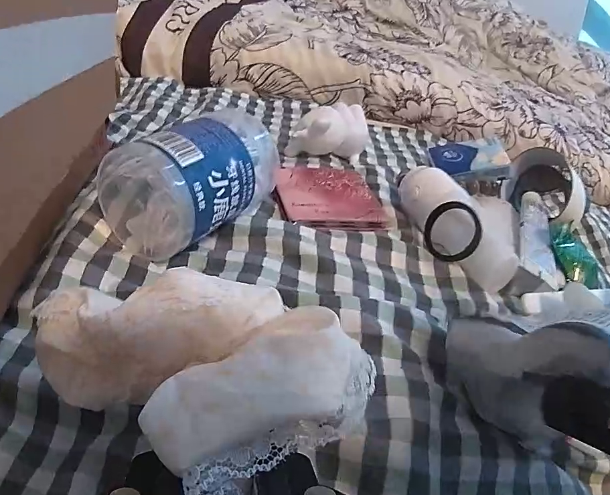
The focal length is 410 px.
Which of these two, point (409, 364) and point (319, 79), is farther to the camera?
point (319, 79)

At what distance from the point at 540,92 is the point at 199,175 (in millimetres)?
632

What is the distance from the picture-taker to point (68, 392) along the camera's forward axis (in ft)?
0.31

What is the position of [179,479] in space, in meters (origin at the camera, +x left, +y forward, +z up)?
(0.025, 0.074, -0.049)

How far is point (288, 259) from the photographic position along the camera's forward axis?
0.21 meters

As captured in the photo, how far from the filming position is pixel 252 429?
0.245 feet

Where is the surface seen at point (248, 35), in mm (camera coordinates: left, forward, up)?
(55, 449, 259)

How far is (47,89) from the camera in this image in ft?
0.43

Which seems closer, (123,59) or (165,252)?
(165,252)

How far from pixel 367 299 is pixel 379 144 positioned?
9.80 inches

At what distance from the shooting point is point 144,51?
43.8 cm

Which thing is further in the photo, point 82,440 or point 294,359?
point 82,440

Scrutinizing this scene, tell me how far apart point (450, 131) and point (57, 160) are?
0.43 meters

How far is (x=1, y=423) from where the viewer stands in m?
0.11

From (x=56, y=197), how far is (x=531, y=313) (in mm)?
267

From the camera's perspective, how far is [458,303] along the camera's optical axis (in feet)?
0.72

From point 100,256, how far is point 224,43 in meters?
0.36

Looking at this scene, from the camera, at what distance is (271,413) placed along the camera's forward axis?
7.5 cm

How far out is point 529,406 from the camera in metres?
0.13

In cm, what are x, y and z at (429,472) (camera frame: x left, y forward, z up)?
(-5.1, 13.3, -8.0)

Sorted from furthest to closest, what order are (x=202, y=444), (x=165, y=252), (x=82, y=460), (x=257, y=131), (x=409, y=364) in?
(x=257, y=131)
(x=165, y=252)
(x=409, y=364)
(x=82, y=460)
(x=202, y=444)

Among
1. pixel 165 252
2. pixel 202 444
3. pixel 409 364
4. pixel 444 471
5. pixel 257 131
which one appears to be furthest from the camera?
pixel 257 131

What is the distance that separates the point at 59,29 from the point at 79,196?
4.13 inches
